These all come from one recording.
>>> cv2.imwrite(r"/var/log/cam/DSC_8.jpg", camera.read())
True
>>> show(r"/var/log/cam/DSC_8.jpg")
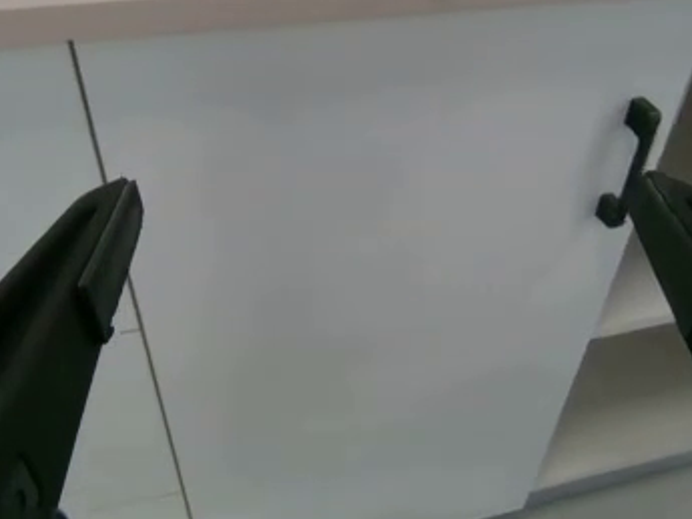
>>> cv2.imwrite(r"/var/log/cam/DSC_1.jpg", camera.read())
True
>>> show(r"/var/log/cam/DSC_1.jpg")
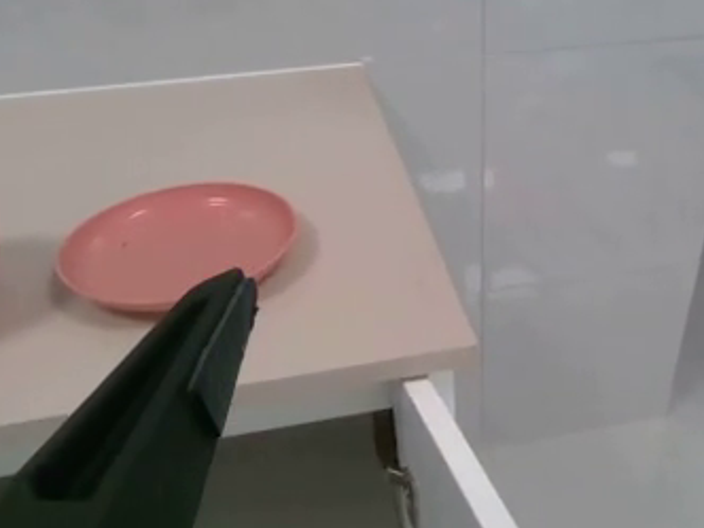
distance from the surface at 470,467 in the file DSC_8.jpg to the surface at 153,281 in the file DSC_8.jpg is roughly 44 centimetres
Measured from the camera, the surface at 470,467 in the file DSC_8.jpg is 72 centimetres away.
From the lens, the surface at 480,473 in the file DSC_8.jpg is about 74 centimetres away.
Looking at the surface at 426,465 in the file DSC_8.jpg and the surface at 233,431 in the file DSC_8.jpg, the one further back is the surface at 426,465 in the file DSC_8.jpg.
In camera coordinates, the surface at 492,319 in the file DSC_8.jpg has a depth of 57 centimetres.
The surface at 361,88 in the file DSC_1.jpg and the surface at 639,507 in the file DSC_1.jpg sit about 82 centimetres from each other.
